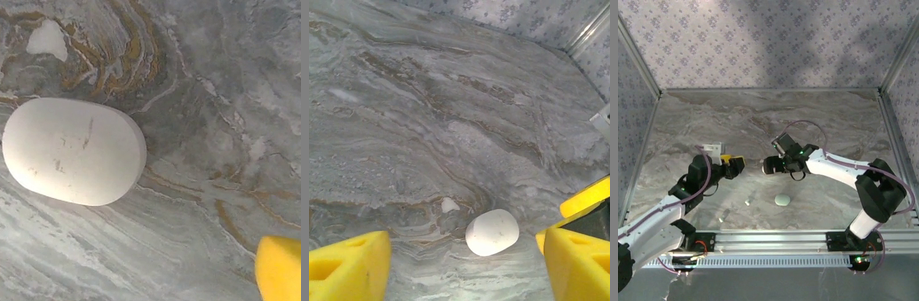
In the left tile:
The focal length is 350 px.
<question>Q: fingertip offset to the white charging case seen at (74, 151) in gripper frame (mm)?</question>
<answer>13 mm left, 1 mm up, 56 mm forward.</answer>
